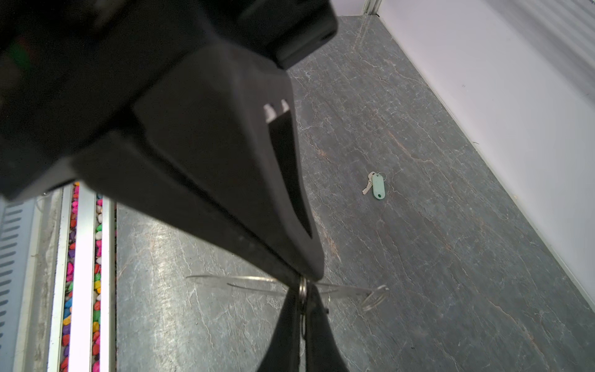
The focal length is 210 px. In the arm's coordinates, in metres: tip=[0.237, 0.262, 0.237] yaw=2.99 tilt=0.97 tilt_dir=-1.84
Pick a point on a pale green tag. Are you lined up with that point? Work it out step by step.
Pale green tag: pixel (378, 188)
Where the gripper would land, going straight down: (272, 300)
Offset right in the picture ≈ 0.185 m
Offset up in the picture ≈ 0.177 m
Picture right, in the arm's axes = (cos(yaw), sin(yaw)) = (cos(2.99), sin(2.99)) = (-0.989, 0.151)
Picture up, in the arm's axes = (-sin(yaw), cos(yaw)) = (-0.151, -0.989)
Move = offset right × picture right + offset up × picture up = 0.185 × (-0.989, 0.151) + 0.177 × (-0.151, -0.989) = (-0.210, -0.147) m
Goal = tip + move = (0.237, 0.262) + (-0.210, -0.147) = (0.027, 0.115) m
Length of the move = √((-0.210)² + (-0.147)²) = 0.256 m
Lined up (within 0.02 m)? 0.256 ≥ 0.02, so no
